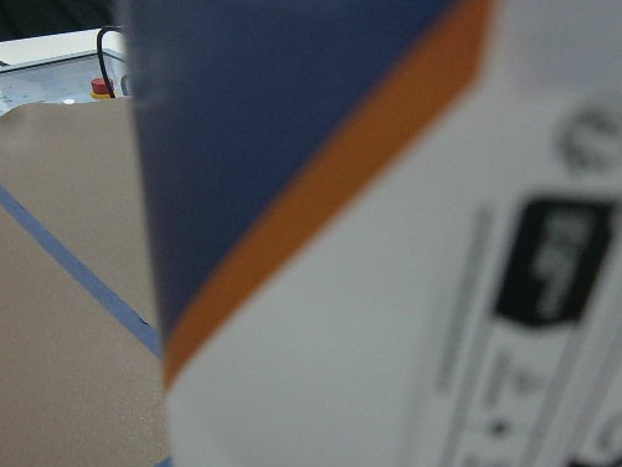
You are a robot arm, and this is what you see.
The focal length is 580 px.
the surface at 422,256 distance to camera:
9.1 centimeters
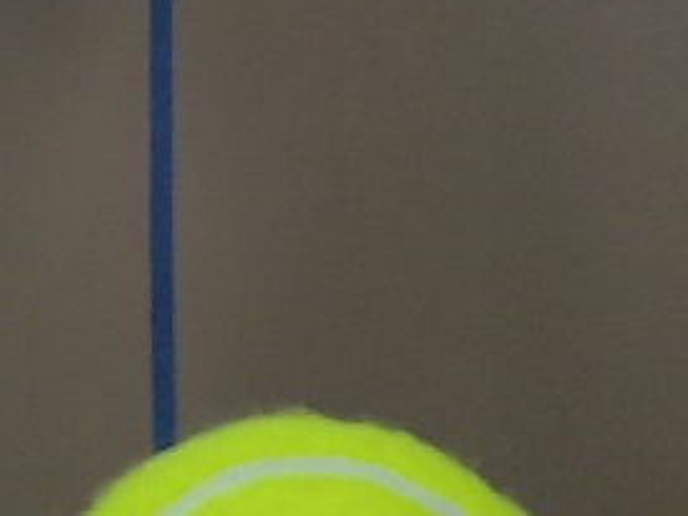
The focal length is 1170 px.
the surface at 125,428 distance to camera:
45.1 centimeters
